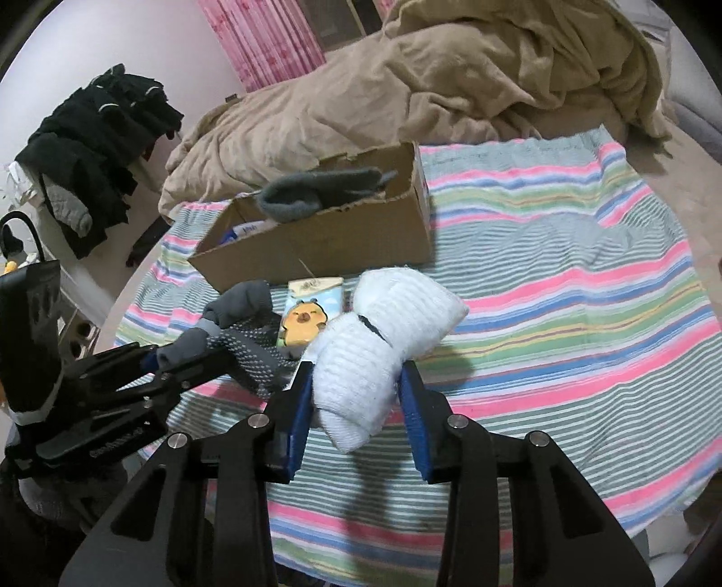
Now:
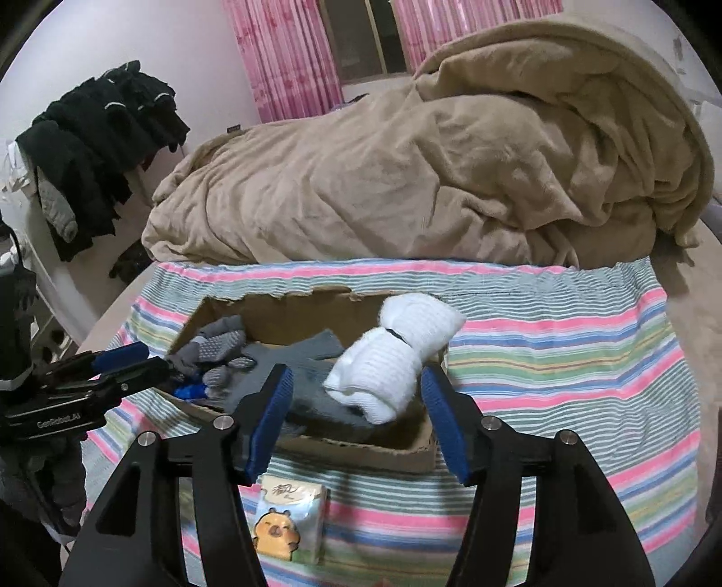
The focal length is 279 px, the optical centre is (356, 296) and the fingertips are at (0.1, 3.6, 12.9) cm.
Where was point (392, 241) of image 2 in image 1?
[380, 138]
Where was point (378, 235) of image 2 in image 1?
[368, 136]
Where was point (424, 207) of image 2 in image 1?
[400, 107]
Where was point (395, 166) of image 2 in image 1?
[373, 83]
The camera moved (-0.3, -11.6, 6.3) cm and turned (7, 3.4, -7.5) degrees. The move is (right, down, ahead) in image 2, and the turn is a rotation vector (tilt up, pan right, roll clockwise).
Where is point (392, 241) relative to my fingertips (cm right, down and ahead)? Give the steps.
Same point in image 1: (380, 138)
Lens distortion: too large to triangulate
Depth by eye ≈ 32.6 cm
Right of the camera ≈ 4.3 cm
Down from the camera ≈ -6.6 cm
From the fingertips = (right, down, depth) - fingertips = (4.3, -6.6, 32.6) - (0.1, 3.6, 12.9) = (4.2, -10.2, 19.7) cm
Between the fingers? no
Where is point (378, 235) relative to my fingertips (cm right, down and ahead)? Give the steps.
Same point in image 1: (368, 136)
Lens distortion: too large to triangulate
Depth by eye ≈ 33.3 cm
Right of the camera ≈ 2.6 cm
Down from the camera ≈ -7.5 cm
From the fingertips = (right, down, depth) - fingertips = (2.6, -7.5, 33.3) - (0.1, 3.6, 12.9) = (2.5, -11.1, 20.4) cm
Between the fingers? no
